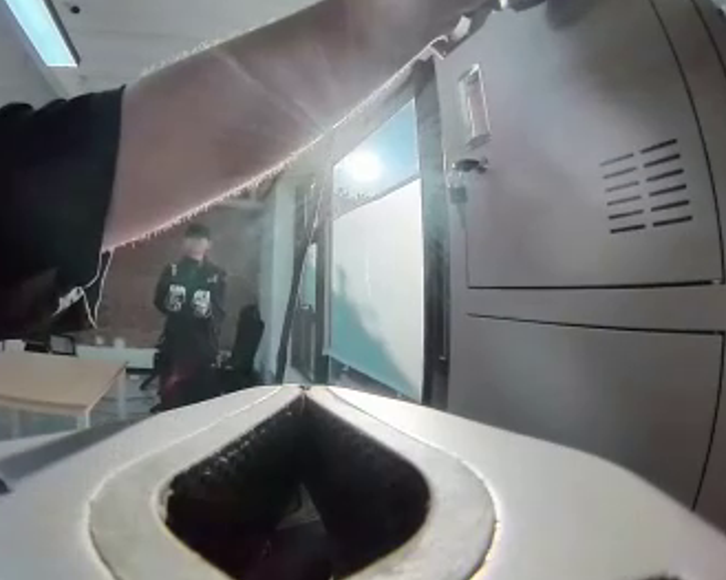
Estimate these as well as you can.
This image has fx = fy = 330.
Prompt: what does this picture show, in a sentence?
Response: it's an indoor room seen from a low camera, with an arm reaching across toward a grey metal cabinet and a person in dark clothes standing in the back.

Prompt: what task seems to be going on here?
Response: someone seems to be reaching up toward a metal locker or cabinet, maybe to open it or handle something on it.

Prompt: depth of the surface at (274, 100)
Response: 0.19 meters.

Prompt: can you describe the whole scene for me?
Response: a bare arm in a dark sleeve stretches across the top of the view toward a grey metal cabinet with vent slots on the right. in the background a person in dark clothes stands near a light wooden table, with a window and a partly lowered blind beside them. a pale gripper-like part with a dark opening fills the bottom of the frame.

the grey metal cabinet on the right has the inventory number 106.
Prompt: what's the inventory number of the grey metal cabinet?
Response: it's 106

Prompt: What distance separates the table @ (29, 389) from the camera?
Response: 1.41 meters.

